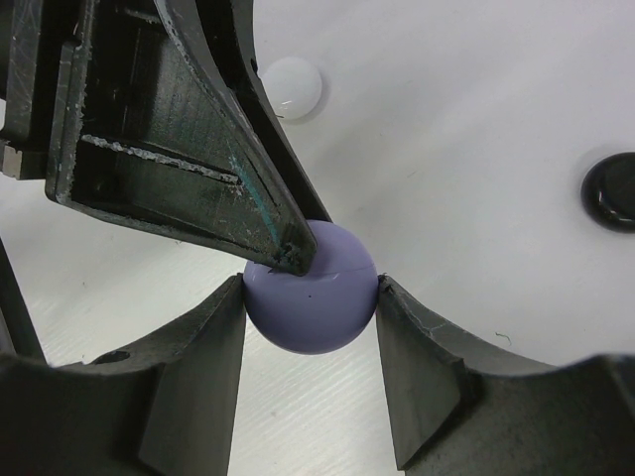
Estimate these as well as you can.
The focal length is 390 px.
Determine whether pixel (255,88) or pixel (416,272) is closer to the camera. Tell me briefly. Pixel (255,88), by the look of it.
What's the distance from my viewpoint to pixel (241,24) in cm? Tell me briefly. Maybe 14.8 cm.
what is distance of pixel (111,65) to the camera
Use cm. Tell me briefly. Close to 11.3 cm.
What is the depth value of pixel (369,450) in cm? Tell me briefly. 24.5 cm.
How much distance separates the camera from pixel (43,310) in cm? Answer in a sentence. Its depth is about 32.6 cm.
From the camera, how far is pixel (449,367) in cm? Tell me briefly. 6.8 cm or so.
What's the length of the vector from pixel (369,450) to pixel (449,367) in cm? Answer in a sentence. It's about 20.9 cm.
